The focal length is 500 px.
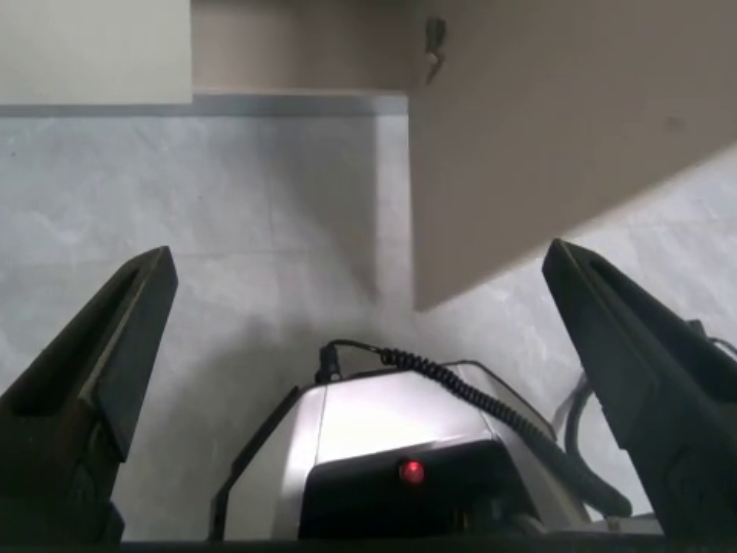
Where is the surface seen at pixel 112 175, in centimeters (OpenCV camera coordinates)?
(-43.8, -17.2, 82.1)

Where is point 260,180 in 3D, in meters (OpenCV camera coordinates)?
(-0.201, -0.175, 0.906)

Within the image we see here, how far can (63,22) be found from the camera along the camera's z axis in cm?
58.0

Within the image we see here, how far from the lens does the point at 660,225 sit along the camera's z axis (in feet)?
3.874

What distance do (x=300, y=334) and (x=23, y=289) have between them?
17.29 inches

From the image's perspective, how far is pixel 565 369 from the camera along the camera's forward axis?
3.274ft

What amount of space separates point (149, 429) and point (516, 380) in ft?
2.119

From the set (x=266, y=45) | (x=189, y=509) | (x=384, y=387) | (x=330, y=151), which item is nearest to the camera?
(x=384, y=387)

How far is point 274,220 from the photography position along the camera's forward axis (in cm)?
89.4

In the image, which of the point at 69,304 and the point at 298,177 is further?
the point at 298,177

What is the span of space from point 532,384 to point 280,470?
595 mm

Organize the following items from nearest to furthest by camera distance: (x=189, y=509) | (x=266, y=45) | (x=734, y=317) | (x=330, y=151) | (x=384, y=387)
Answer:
(x=384, y=387) → (x=189, y=509) → (x=266, y=45) → (x=330, y=151) → (x=734, y=317)

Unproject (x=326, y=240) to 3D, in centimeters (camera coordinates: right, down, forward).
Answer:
(-8.1, -6.6, 91.6)

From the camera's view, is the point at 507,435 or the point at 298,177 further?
the point at 298,177

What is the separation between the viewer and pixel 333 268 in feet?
2.967

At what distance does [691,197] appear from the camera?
4.057ft

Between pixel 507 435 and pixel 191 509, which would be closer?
pixel 507 435

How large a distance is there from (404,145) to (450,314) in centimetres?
35.1

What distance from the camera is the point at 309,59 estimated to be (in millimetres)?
854

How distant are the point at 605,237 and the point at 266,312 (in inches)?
29.43

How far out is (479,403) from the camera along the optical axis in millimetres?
613

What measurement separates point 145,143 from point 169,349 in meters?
0.367

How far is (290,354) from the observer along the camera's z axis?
2.740ft
